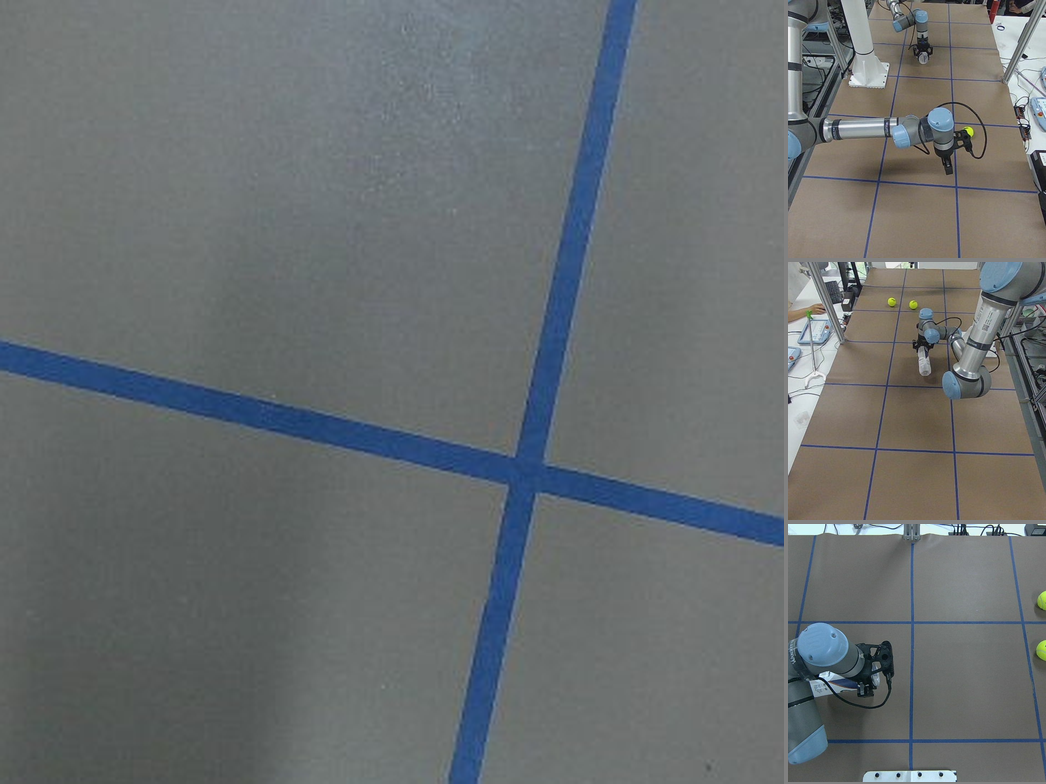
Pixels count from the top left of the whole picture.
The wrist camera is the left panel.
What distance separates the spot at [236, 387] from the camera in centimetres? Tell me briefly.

The spot at [236, 387] sits 36.5 centimetres from the camera.

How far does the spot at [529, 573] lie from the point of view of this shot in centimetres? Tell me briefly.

From the viewpoint of this photo, the spot at [529, 573] is 36.4 centimetres away.

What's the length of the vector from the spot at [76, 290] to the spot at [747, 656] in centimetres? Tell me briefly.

The distance from the spot at [76, 290] to the spot at [747, 656] is 27.0 centimetres.

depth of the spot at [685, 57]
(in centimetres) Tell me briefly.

The spot at [685, 57] is at a depth of 38.6 centimetres.

